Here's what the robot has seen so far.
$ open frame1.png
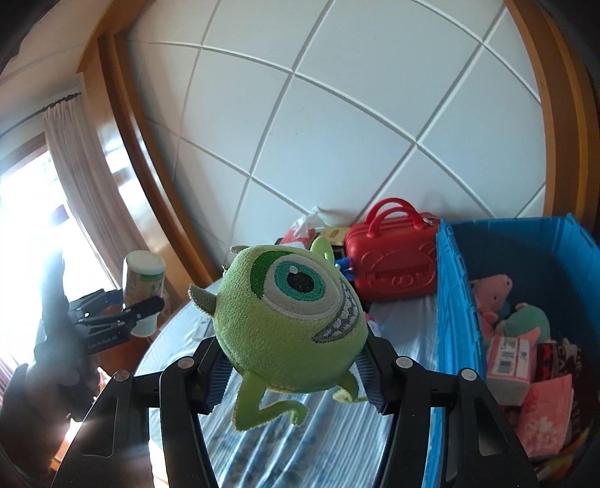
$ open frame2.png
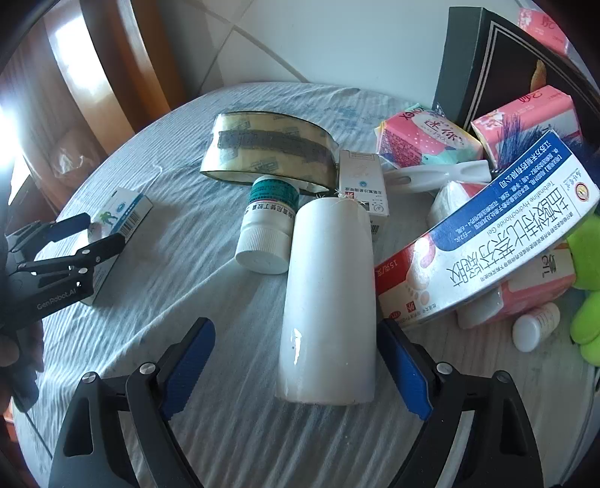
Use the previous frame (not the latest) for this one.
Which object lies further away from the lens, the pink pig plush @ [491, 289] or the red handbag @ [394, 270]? red handbag
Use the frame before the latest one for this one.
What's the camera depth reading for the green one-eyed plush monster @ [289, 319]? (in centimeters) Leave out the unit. 8
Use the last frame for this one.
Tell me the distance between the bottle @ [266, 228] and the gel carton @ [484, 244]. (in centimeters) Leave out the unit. 11
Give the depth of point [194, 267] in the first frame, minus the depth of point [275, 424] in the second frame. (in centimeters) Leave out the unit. 108
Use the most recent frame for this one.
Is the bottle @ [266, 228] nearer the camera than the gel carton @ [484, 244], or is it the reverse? gel carton
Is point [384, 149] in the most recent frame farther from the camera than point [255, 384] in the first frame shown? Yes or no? Yes
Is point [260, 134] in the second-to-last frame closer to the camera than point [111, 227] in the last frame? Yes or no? No
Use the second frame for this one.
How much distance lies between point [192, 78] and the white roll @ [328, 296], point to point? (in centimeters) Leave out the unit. 57
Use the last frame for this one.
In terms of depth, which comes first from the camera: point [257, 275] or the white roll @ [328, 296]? white roll @ [328, 296]
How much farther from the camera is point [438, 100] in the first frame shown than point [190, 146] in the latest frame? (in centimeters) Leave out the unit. 19
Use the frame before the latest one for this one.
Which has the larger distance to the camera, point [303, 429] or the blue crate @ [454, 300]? point [303, 429]
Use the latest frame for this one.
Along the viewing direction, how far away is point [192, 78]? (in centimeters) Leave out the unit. 38
